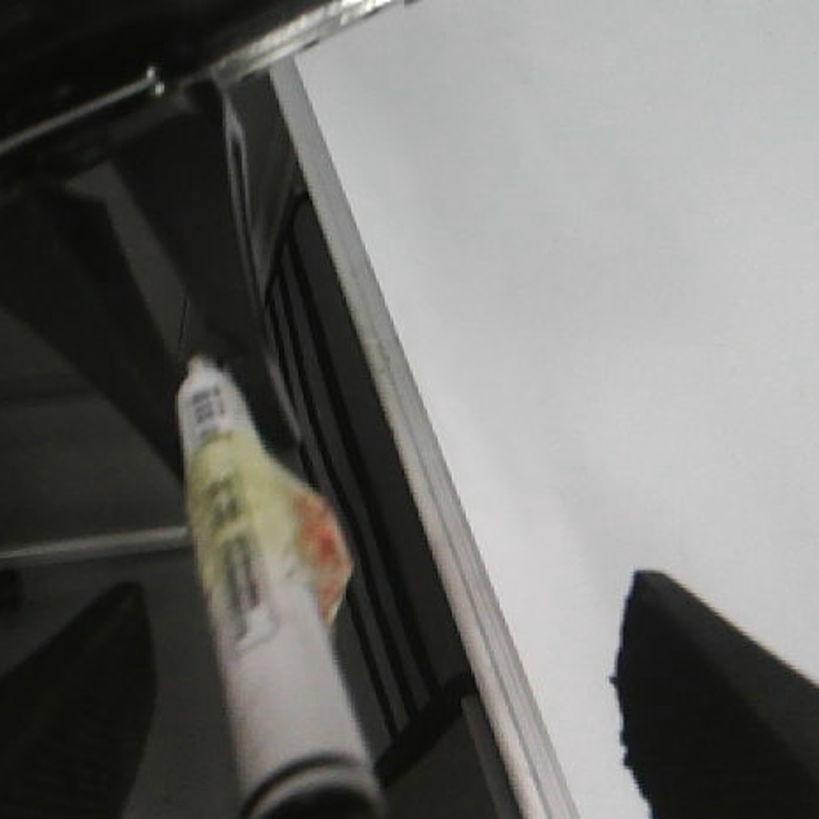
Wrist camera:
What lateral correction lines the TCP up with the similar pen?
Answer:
2.0 cm left
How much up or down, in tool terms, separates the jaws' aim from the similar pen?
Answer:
0.8 cm up
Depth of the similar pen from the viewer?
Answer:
11.5 cm
